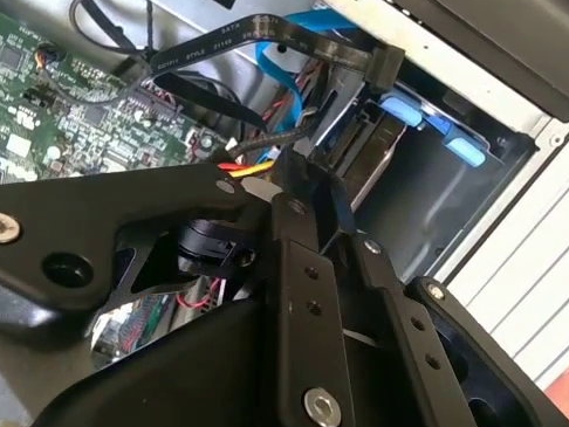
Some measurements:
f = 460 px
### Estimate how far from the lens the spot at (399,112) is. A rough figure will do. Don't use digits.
Seven inches

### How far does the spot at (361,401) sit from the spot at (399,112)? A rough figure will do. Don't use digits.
Five inches

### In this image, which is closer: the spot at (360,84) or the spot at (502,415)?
The spot at (502,415)

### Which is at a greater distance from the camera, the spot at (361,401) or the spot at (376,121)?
The spot at (376,121)

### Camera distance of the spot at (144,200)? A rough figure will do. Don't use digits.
Four inches

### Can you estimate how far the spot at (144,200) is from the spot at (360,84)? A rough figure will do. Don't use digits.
Four inches

